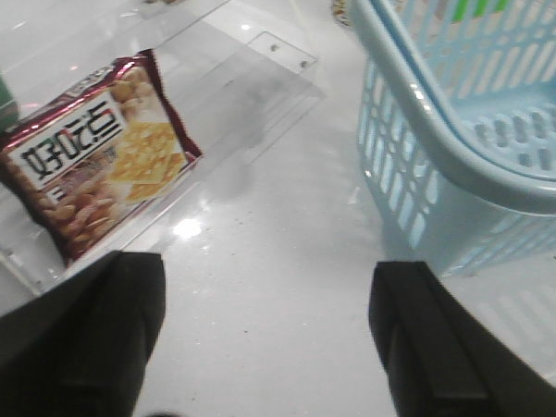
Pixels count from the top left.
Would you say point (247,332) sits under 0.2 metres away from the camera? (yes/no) no
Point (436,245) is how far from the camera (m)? 0.334 metres
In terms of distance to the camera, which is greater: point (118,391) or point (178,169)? point (178,169)
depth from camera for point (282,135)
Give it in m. 0.473 metres
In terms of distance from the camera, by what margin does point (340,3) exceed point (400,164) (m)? 0.204 metres
